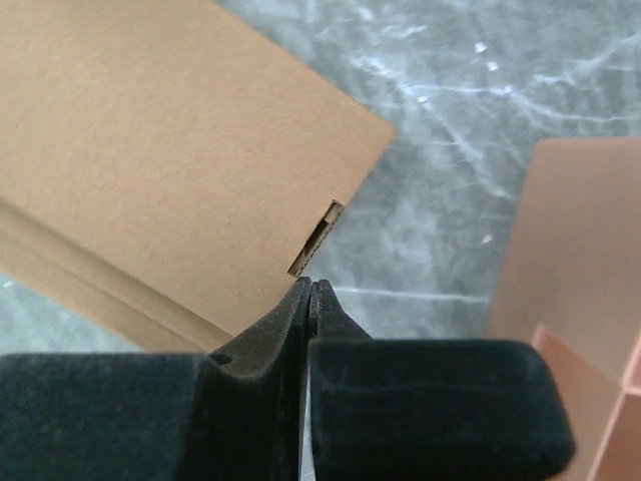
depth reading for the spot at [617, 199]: 5.5in.
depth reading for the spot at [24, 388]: 1.2in.
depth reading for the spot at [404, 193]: 7.7in.
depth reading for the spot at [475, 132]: 7.6in.
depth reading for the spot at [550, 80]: 7.4in.
